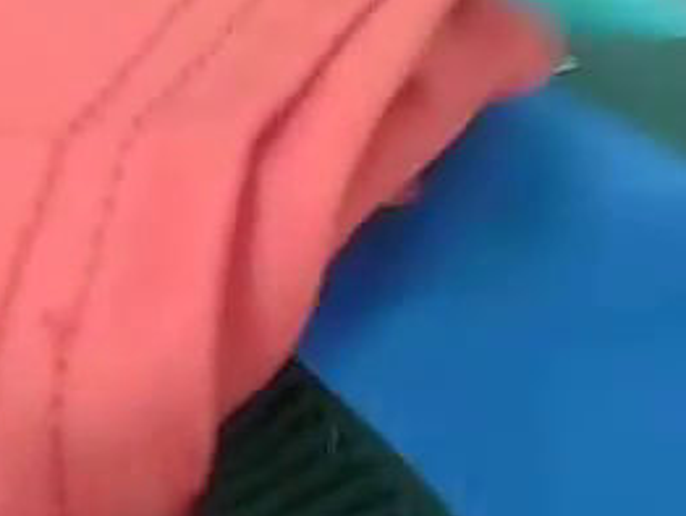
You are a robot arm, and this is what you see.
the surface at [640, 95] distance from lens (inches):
9.5
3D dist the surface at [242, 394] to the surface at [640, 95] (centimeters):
15.3
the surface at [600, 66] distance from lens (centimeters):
24.0
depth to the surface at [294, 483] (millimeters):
103
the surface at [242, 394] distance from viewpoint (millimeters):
111
